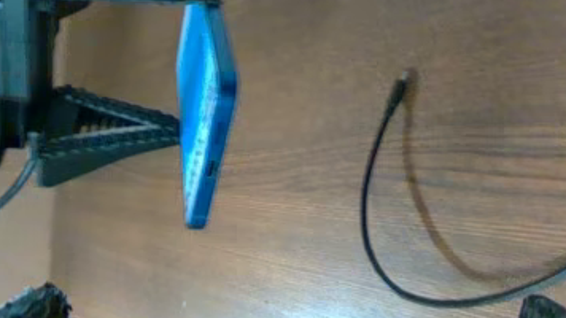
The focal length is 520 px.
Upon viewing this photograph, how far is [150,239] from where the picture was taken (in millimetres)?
629

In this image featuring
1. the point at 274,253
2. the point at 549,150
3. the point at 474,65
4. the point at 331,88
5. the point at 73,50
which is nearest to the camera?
the point at 549,150

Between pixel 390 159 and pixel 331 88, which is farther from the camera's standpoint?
pixel 331 88

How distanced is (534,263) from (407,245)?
8.3cm

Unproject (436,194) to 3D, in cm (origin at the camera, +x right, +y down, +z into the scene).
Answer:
(9.6, 2.2, 32.2)

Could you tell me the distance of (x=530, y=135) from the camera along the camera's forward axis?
0.912ft

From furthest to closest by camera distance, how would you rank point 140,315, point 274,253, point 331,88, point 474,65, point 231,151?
point 140,315, point 231,151, point 274,253, point 331,88, point 474,65

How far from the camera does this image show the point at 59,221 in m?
0.900

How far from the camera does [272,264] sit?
44.4 centimetres

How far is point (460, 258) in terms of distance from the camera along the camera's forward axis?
30.8 centimetres

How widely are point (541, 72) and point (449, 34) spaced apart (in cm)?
6.7

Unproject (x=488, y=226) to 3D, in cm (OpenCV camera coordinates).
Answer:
(11.8, 3.8, 29.5)

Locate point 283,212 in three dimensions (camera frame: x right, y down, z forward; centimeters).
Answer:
(0.1, 4.4, 43.7)

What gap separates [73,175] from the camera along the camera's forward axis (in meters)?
0.253

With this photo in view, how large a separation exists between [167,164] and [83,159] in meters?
0.356

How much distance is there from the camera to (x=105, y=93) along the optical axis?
778 millimetres

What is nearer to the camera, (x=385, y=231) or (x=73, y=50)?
(x=385, y=231)

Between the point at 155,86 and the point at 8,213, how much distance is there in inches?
16.75

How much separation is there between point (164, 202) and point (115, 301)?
0.183 meters

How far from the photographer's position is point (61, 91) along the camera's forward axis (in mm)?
281

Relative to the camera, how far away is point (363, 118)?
1.225 feet

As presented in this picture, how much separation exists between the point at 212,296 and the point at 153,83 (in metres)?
0.283

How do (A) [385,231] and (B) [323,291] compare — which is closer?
(A) [385,231]
